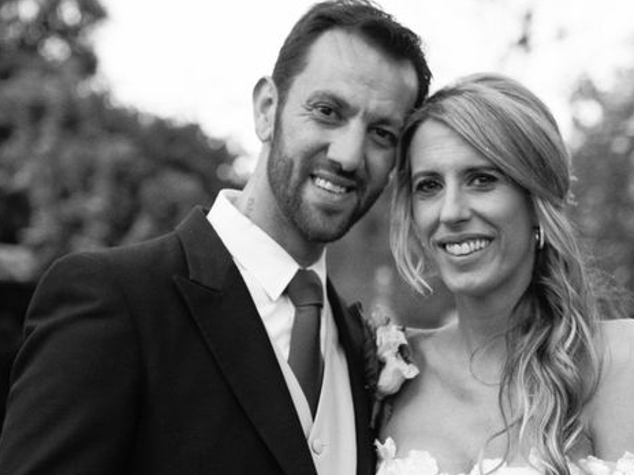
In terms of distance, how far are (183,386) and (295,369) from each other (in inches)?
16.3

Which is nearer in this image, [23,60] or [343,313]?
[343,313]

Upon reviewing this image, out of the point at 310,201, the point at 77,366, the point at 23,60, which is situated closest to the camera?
the point at 77,366

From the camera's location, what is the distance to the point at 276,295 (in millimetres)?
3179

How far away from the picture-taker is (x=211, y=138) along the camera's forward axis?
1921 cm

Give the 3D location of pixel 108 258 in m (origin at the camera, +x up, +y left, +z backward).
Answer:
(-0.05, 0.53, -2.82)

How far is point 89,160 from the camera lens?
55.1ft

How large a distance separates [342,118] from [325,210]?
11.6 inches

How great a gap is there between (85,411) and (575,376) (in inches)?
61.2

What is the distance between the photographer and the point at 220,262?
3062mm

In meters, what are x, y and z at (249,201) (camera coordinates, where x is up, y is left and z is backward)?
(0.11, 0.21, -3.36)

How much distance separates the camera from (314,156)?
10.8ft

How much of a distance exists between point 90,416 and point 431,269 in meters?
1.72

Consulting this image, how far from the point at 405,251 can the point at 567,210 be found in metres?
0.59

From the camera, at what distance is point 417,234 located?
3.84 m

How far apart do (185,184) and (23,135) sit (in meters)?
2.68

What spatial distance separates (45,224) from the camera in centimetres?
1723

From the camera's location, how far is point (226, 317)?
295 cm

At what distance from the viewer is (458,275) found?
3.57m

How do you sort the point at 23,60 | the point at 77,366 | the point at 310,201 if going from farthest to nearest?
the point at 23,60
the point at 310,201
the point at 77,366

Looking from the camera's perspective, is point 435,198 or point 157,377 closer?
point 157,377

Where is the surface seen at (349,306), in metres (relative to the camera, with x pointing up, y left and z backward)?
(-0.25, -0.12, -4.05)

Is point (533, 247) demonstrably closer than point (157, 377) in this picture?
No
